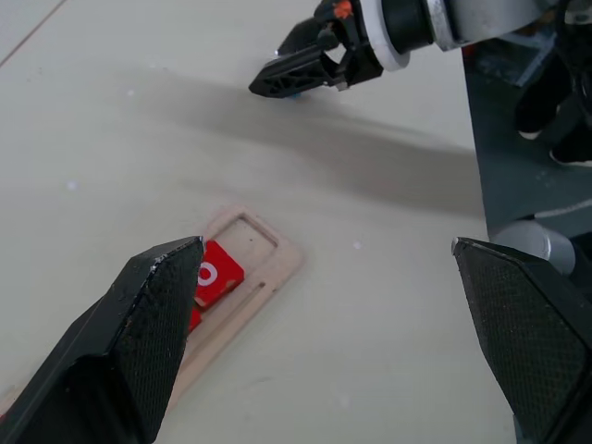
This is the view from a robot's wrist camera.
Q: Report the depth value at the point at (196, 273).
(a) 6 centimetres
(b) 10 centimetres
A: (b)
Q: What is the Euclidean distance between the point at (288, 137) and the point at (438, 169)?
(a) 25 centimetres
(b) 12 centimetres
A: (b)
Q: The point at (438, 169) is how far from the camera?
(a) 13 centimetres
(b) 28 centimetres
(c) 19 centimetres
(d) 41 centimetres
A: (b)
Q: Need to know the nearer one: the point at (224, 77) or the point at (229, 393).
(a) the point at (229, 393)
(b) the point at (224, 77)
A: (a)
Q: How far away from the viewer does the point at (278, 239) sit?
(a) 49 centimetres
(b) 22 centimetres
(c) 108 centimetres
A: (b)
Q: The point at (288, 137) — depth?
(a) 6 centimetres
(b) 27 centimetres
(c) 3 centimetres
(d) 12 centimetres
A: (b)
Q: How far does the camera sit from the point at (497, 276)?
(a) 8 centimetres
(b) 5 centimetres
(c) 12 centimetres
A: (a)
